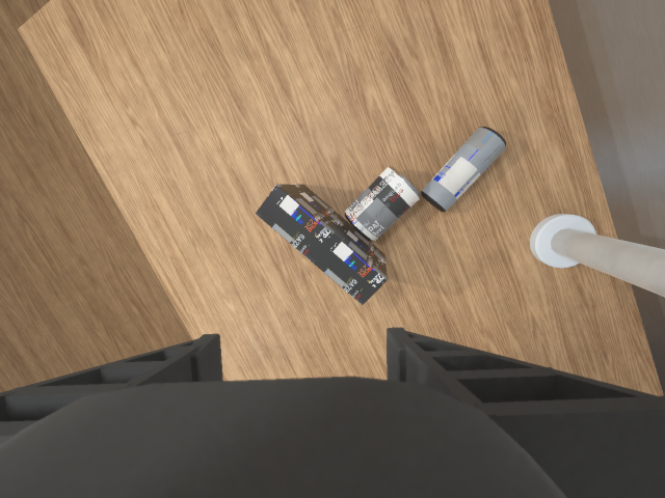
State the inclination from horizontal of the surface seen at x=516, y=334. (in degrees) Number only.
0
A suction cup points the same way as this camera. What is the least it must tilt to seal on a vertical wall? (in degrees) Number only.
74
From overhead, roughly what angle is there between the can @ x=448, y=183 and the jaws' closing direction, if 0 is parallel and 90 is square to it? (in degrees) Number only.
49
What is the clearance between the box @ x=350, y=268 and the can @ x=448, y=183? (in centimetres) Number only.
12.1
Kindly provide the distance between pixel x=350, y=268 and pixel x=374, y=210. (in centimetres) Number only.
11.0
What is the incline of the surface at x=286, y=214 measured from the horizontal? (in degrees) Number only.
0
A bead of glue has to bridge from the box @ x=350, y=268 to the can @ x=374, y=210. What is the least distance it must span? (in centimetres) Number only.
0.9
